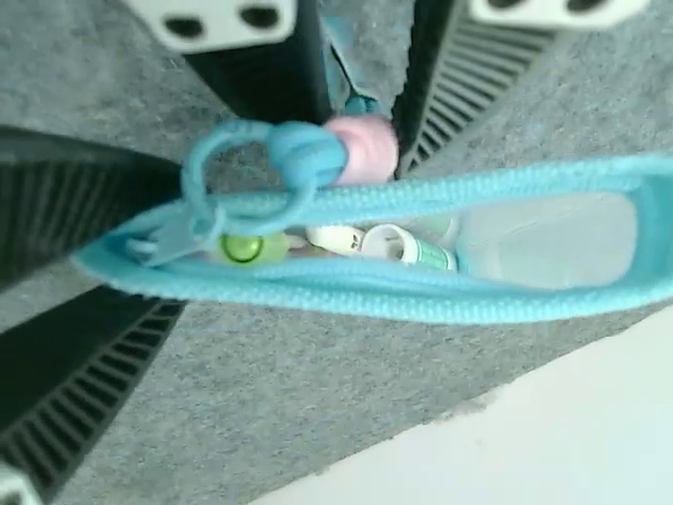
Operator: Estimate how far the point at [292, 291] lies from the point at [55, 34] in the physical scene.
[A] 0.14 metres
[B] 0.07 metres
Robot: A
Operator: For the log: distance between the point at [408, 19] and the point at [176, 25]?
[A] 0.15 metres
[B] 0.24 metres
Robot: A
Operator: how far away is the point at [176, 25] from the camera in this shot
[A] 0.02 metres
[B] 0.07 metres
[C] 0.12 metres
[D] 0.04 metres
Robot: B
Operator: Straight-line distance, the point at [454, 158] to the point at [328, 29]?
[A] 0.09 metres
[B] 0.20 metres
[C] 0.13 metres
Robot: A
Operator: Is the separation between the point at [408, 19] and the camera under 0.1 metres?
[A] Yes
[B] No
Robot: B
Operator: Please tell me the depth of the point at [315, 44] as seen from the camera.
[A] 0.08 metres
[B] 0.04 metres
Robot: A
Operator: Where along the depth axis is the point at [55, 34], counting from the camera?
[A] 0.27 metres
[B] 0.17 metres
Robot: B
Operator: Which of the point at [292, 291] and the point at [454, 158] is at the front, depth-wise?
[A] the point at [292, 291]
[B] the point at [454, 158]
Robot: A
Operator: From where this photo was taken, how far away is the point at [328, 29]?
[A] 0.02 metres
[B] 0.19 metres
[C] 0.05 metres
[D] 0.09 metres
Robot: B
